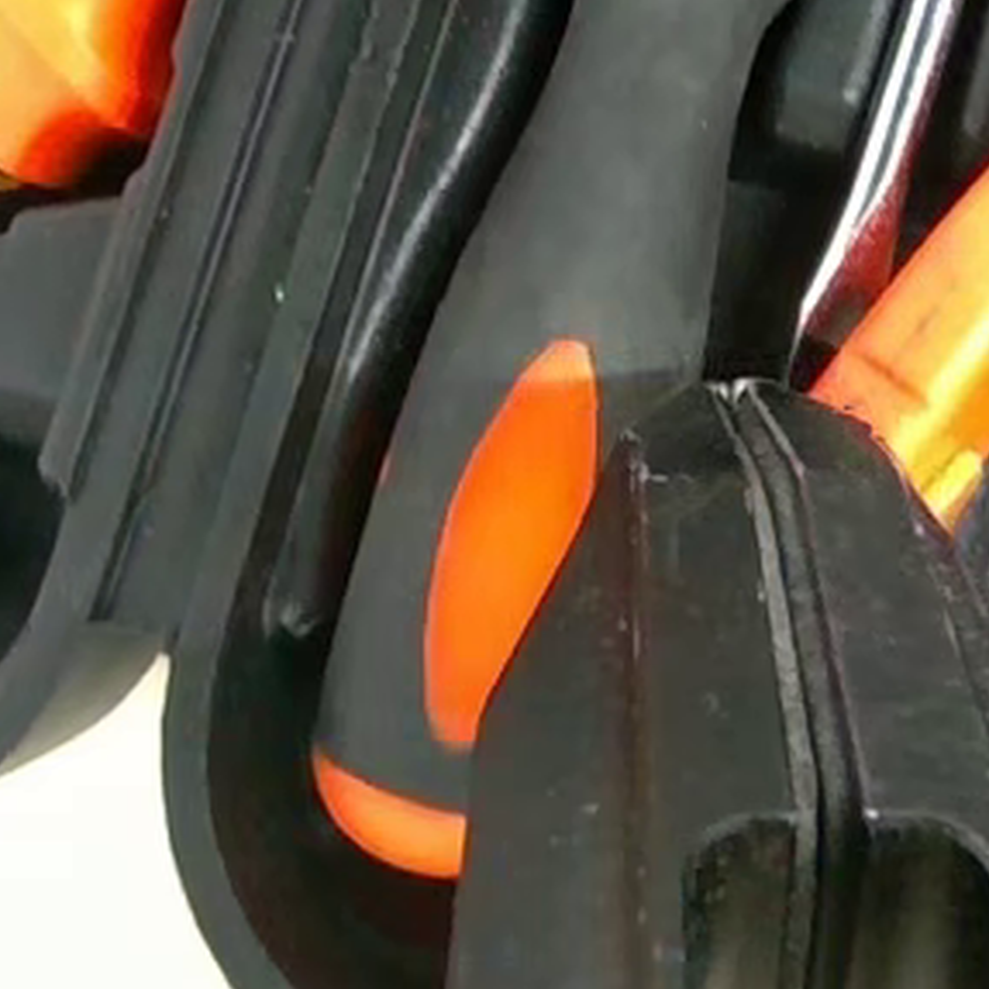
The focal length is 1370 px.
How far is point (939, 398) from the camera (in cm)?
9.9
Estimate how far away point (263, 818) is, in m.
0.110
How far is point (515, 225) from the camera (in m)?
0.111
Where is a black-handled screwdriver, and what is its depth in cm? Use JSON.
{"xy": [573, 311], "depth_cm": 10.8}
